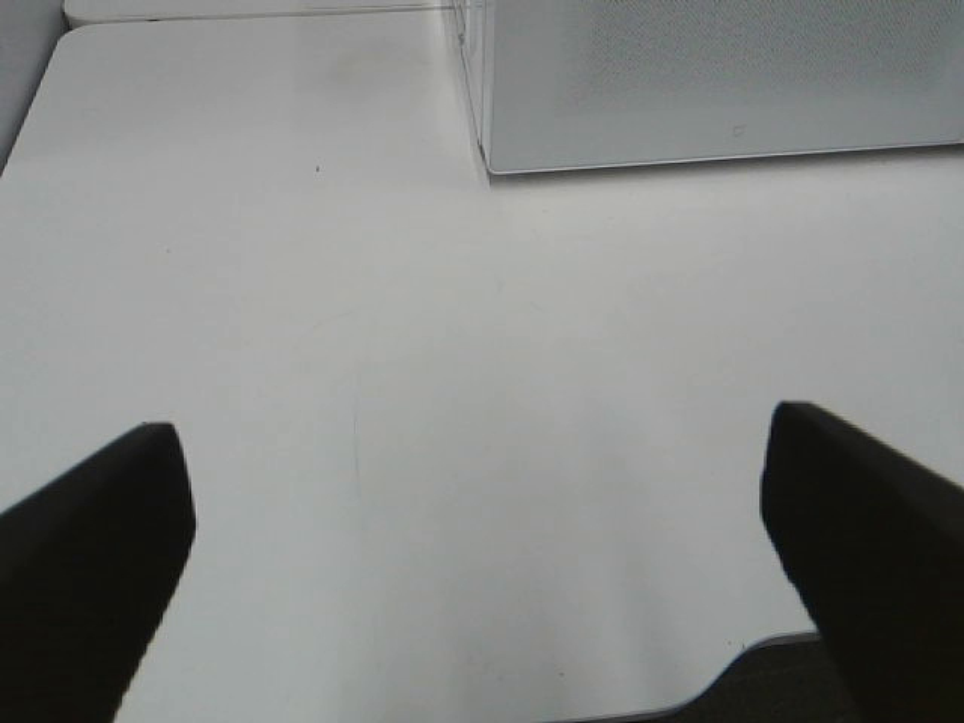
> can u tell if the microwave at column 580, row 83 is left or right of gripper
right
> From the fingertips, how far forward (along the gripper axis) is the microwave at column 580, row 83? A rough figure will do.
40 centimeters
